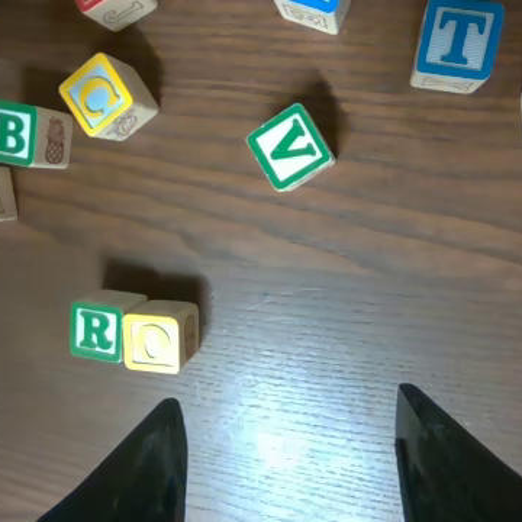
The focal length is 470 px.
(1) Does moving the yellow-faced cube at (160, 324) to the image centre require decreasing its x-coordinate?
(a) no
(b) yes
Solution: a
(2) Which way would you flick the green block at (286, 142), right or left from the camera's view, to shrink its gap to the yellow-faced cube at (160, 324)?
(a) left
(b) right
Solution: a
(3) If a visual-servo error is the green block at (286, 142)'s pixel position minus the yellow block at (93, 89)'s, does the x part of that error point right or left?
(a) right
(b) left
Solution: a
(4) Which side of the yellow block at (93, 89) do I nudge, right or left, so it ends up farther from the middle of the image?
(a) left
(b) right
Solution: b
